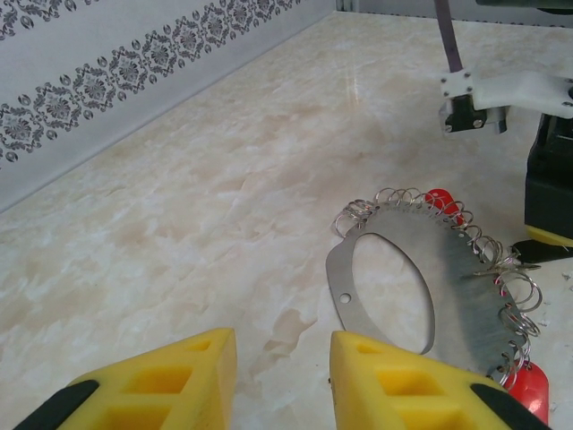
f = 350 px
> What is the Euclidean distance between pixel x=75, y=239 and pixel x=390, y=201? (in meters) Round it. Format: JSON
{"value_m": 0.35}
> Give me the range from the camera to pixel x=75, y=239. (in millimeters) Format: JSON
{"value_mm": 402}
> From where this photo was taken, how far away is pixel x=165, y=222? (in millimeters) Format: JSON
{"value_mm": 390}
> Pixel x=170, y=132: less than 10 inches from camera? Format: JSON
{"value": false}
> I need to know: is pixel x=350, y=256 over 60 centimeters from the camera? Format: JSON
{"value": false}
